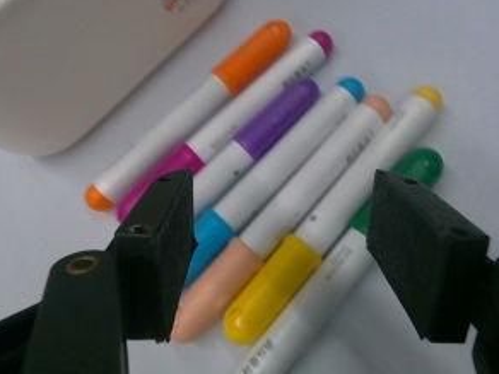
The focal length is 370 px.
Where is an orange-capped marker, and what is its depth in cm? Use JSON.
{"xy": [265, 45], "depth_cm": 19.1}
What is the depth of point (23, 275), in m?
0.19
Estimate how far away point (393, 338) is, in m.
0.14
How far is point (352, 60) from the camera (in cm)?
19.3
